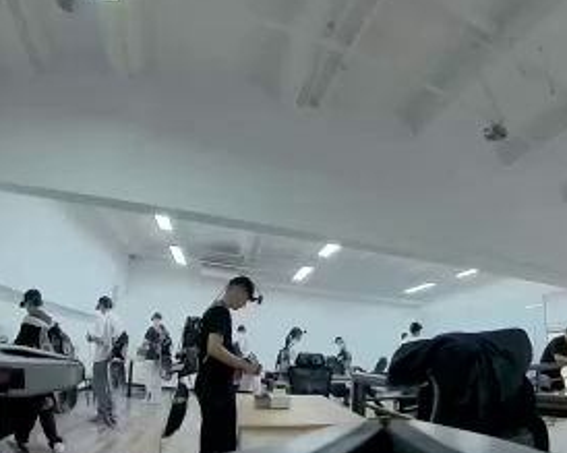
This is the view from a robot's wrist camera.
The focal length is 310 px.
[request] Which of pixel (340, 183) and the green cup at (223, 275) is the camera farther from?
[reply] not in view
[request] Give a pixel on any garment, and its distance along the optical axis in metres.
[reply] (466, 381), 0.50m
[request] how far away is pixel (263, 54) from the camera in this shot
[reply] 2.60m
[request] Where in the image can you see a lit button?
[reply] not in view
